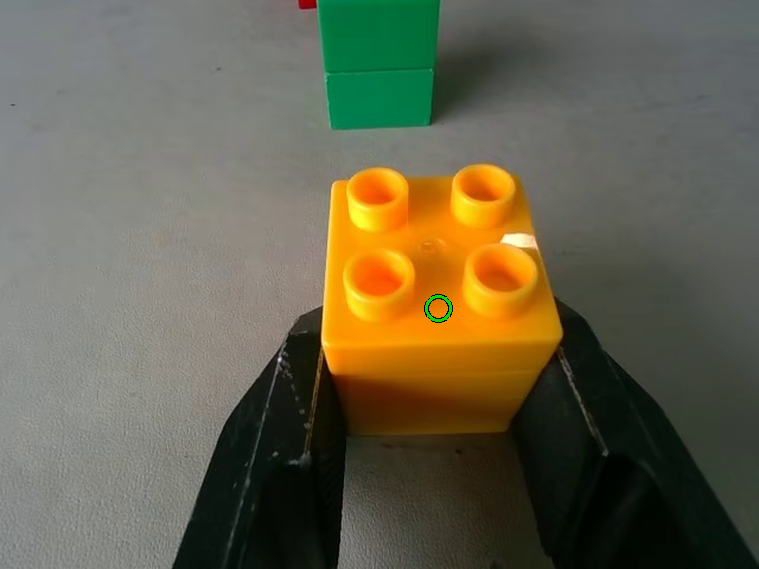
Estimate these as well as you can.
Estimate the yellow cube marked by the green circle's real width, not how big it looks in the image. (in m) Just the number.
0.034
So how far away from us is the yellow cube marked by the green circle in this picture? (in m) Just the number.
0.068
